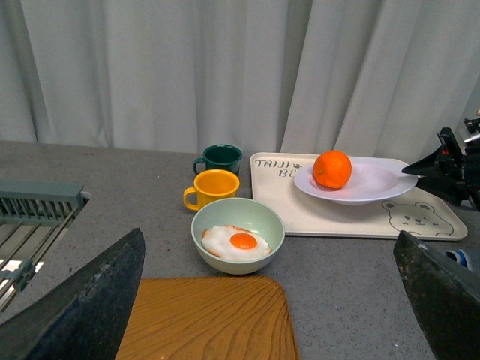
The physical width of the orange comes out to 7 centimeters.
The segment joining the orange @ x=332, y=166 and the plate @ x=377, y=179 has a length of 13 centimeters.
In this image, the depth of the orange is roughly 55 centimeters.
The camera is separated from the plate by 62 centimeters.
